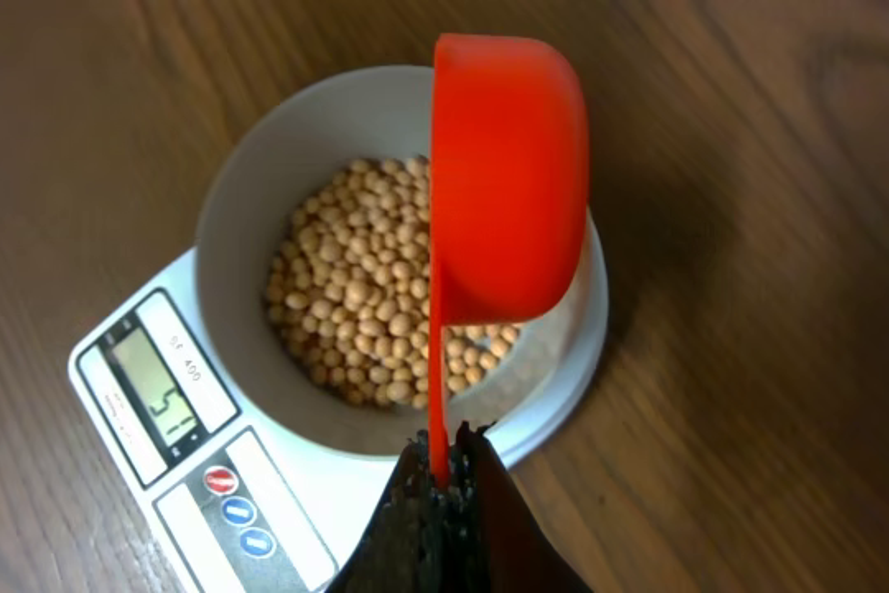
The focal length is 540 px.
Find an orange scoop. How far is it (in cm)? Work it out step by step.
Location: (509, 117)
Opposite edges: (431, 260), (576, 262)
Span in the image = sqrt((576 - 431)^2 + (262 - 260)^2) = 145 px
True span ≈ 2.8 cm
Depth = focal length * true span / span in the image = 540 * 2.8 / 145 = 10.4 cm
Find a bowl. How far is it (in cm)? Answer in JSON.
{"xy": [359, 116], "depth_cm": 18.1}
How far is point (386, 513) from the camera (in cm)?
7.4
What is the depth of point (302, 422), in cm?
15.7
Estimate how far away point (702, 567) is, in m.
0.208
